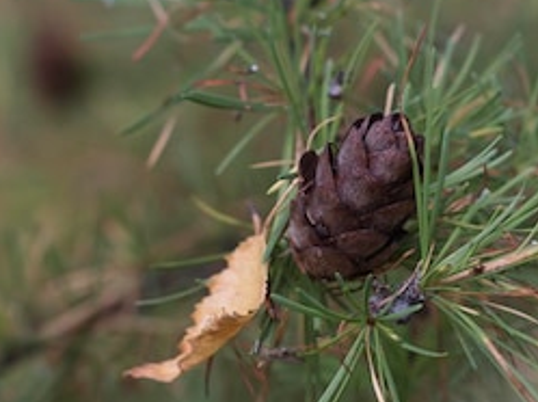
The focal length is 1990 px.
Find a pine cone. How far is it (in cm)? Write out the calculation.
Location: (355, 199)
Endpoints: (316, 277), (398, 113)
Span in pixels = √((398 − 316)² + (277 − 113)²) = 183 px
True span ≈ 2.6 cm
Depth = focal length × true span / span in pixels = 1990 × 2.6 / 183 = 28.3 cm
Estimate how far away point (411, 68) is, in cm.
30.9
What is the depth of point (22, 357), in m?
0.385
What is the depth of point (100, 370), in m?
0.389
